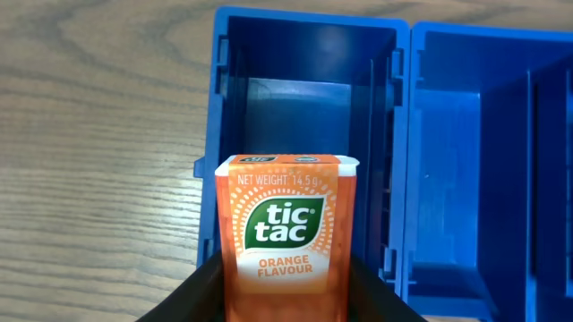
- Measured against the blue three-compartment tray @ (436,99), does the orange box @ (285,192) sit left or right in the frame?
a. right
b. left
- b
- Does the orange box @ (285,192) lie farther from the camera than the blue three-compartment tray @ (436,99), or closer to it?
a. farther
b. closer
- b
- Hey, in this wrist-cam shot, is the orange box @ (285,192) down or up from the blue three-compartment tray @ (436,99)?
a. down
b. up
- a
